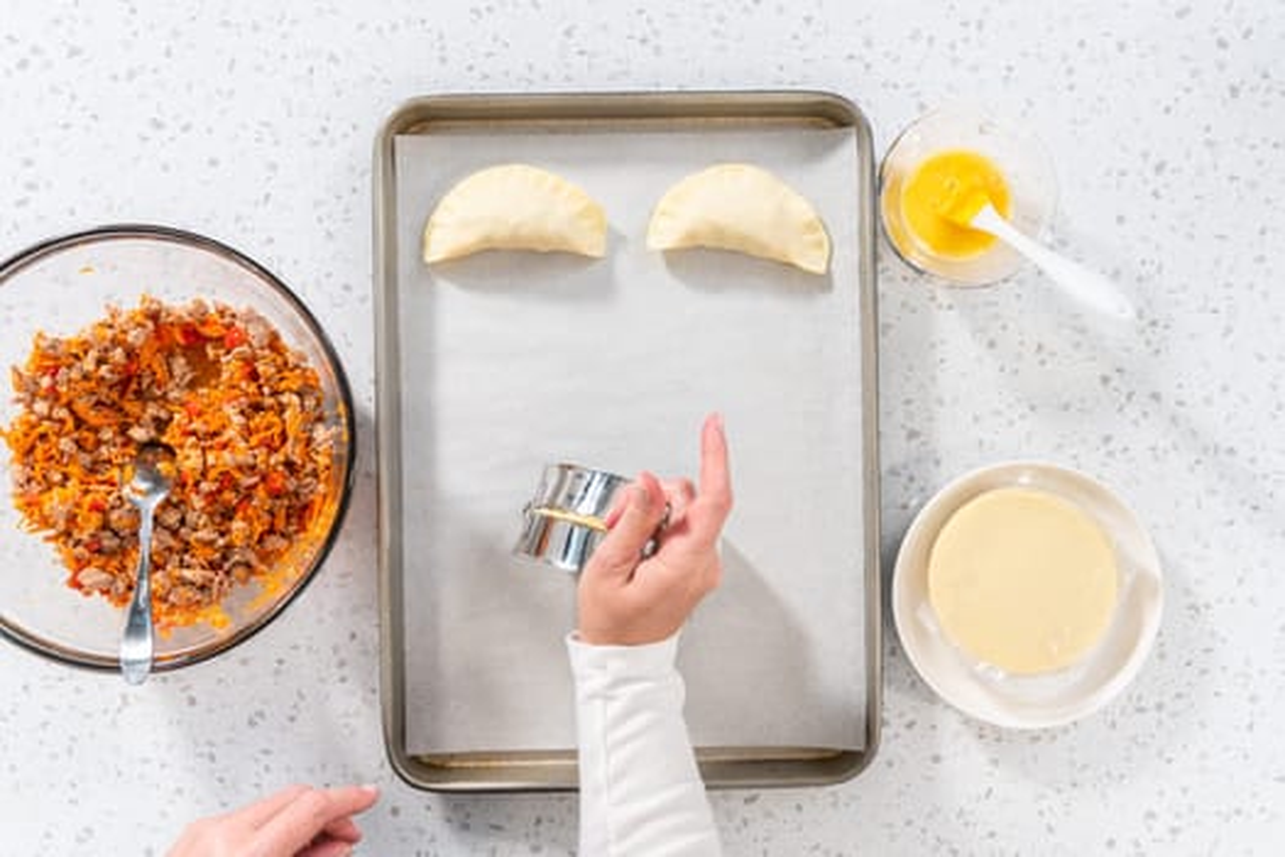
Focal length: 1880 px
Could you estimate how far the glass mixing bowl at column 1002, row 155 is from the camera? Say it as you would aloud.
four feet
Next, the distance between the glass mixing bowl at column 1002, row 155 and the rimmed baking tray at column 547, row 373. Say it as you would aloud.
one foot
how far away is the raw empanada dough at column 740, row 216 from the camera in this shot
Say it as you would aloud.
four feet
Estimate the true distance between the metal spoon at column 140, row 606 and the white ceramic bowl at column 1031, row 689. Say it as you would aloud.
two feet
Find the depth of the metal spoon. Say it as you would aloud.
four feet
Please report the distance between the lens and the white ceramic bowl at column 1031, row 689. Say it as you would aloud.
four feet
Along the viewing direction, how far away is the rimmed baking tray? Say it as you would aloud.
four feet
